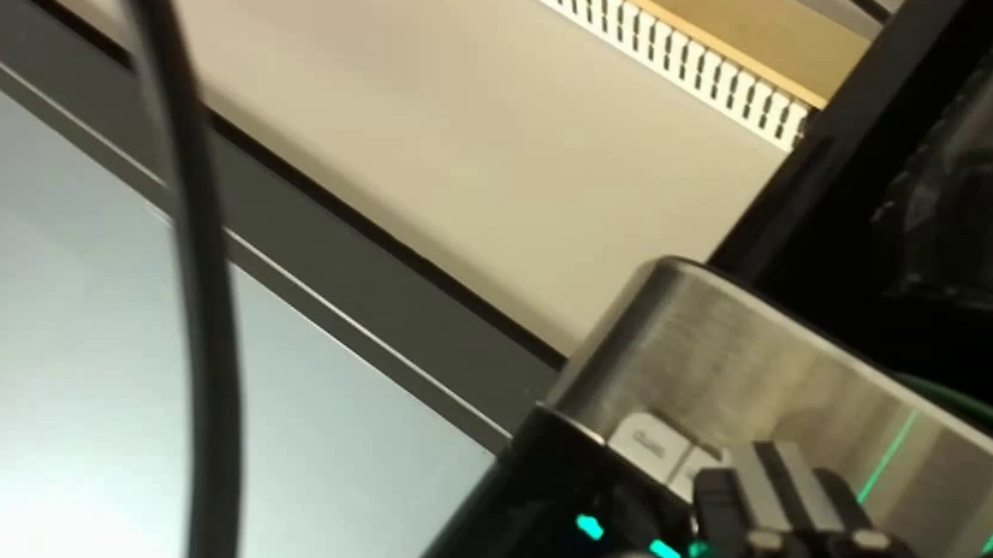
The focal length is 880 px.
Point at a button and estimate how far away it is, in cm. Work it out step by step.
Pixel: (643, 441)
Opposite edges: (621, 424), (677, 463)
Size in pixels = sqrt((677 - 621)^2 + (463 - 424)^2) = 68 px
True size: about 1.5 cm
Distance from the camera = focal length * true size / size in pixels = 880 * 1.5 / 68 = 19.4 cm
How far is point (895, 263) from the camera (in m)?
0.232
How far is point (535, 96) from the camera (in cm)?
56.3
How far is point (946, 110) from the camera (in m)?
0.247
